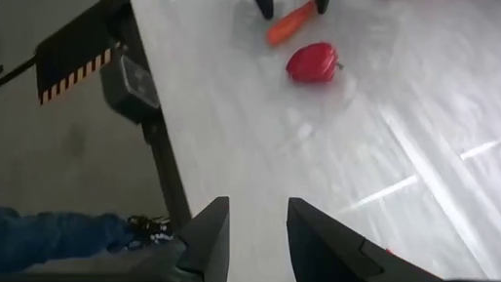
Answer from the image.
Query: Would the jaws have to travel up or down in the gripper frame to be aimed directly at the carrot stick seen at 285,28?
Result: Up
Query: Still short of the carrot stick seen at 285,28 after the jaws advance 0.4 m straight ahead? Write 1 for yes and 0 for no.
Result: 0
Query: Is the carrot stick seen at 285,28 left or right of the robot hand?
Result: Right
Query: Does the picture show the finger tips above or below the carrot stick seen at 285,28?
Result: Below
